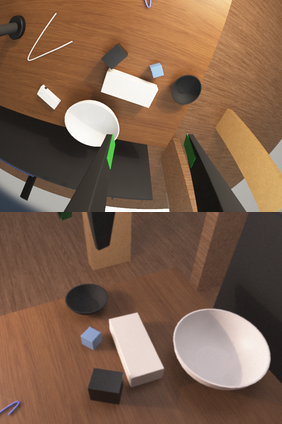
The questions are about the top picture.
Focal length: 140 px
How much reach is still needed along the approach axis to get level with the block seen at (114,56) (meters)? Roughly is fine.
0.26m.
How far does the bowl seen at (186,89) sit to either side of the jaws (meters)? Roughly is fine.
Right by 0.15m.
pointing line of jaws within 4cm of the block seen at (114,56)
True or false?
False.
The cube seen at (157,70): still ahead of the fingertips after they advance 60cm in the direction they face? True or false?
False.
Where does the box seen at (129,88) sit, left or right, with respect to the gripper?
Left.
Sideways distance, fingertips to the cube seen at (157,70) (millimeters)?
Right by 35mm.
